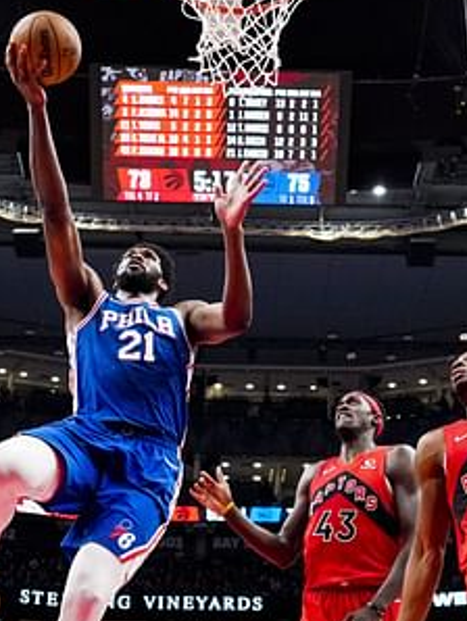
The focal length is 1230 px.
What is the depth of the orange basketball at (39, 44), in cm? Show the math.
Endpoints: (44, 10), (44, 88)
Real size ≈ 28.0 cm
Size in pixels = 88 - 10 = 78 px
Distance from the camera = focal length × real size / size in pixels = 1230 × 28.0 / 78 = 441.5 cm
